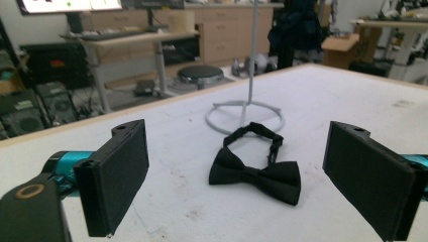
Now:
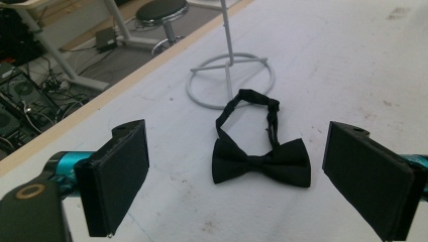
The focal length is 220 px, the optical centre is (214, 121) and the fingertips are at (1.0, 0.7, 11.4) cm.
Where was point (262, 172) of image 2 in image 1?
[255, 185]
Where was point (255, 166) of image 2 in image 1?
[250, 176]
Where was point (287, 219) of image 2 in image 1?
[269, 226]
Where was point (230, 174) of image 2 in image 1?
[225, 179]
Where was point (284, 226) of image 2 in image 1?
[264, 230]
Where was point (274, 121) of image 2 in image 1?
[275, 149]
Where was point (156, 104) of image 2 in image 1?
[176, 120]
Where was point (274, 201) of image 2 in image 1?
[260, 209]
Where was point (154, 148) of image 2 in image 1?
[164, 149]
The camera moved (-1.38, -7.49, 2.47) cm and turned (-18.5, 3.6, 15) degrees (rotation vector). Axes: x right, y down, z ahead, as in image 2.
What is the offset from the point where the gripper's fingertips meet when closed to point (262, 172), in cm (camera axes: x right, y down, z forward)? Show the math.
Match in image 1: (255, 185)
Lens distortion: small
Corrected for the turn = (255, 185) rotated by (18.5, -3.6, -15) degrees = (245, 102)
Shift in y = 102 - 172 = -70 px
Pixels from centre = 102 - 121 = -19 px
Depth = (focal length * move down - pixels from centre * move ahead) / shift = (220 * (-7.49) - (-19) * 2.47) / (-70) = (-1647.8 - (-46.93)) / (-70) = -1600.87 / (-70) = 22.9 cm
Right of the camera = (x - centre x) * depth / focal length = (262 - 214) * 22.9 / 220 = 5.0 cm
Down from the camera = (y - centre y) * depth / focal length = (172 - 121) * 22.9 / 220 = 5.3 cm
From the fingertips = (right, down, depth) - fingertips = (5.0, 5.3, 22.9) - (1.0, 0.7, 11.4) = (4.0, 4.6, 11.5) cm
Is that point where the fingertips would close? no
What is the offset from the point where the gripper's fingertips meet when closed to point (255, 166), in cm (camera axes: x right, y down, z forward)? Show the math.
Match in image 1: (250, 176)
Lens distortion: small
Corrected for the turn = (250, 176) rotated by (18.5, -3.6, -15) degrees = (239, 95)
Shift in y = 95 - 166 = -71 px
Pixels from centre = 95 - 121 = -26 px
Depth = (focal length * move down - pixels from centre * move ahead) / shift = (220 * (-7.49) - (-26) * 2.47) / (-71) = (-1647.8 - (-64.22)) / (-71) = -1583.58 / (-71) = 22.3 cm
Right of the camera = (x - centre x) * depth / focal length = (255 - 214) * 22.3 / 220 = 4.2 cm
Down from the camera = (y - centre y) * depth / focal length = (166 - 121) * 22.3 / 220 = 4.6 cm
From the fingertips = (right, down, depth) - fingertips = (4.2, 4.6, 22.3) - (1.0, 0.7, 11.4) = (3.2, 3.9, 10.9) cm
Is that point where the fingertips would close? no
